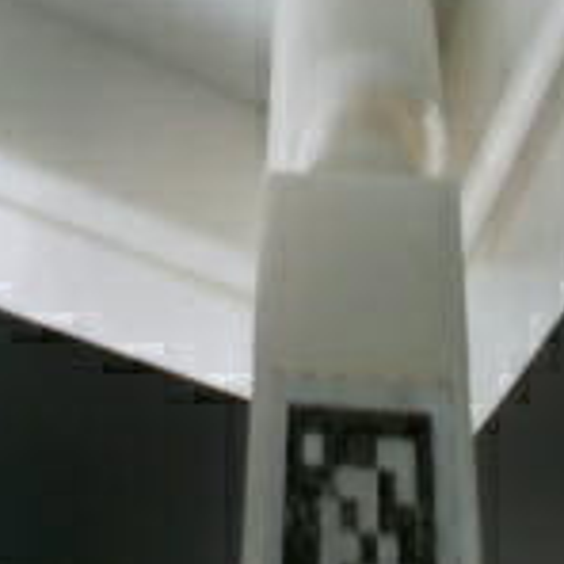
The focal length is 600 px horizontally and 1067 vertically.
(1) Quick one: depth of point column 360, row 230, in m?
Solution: 0.090
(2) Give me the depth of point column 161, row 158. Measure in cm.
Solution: 12.4
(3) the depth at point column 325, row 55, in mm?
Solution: 101
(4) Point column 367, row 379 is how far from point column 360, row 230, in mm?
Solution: 13
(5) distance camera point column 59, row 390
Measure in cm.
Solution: 20.1
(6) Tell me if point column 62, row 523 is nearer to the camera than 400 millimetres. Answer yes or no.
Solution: yes
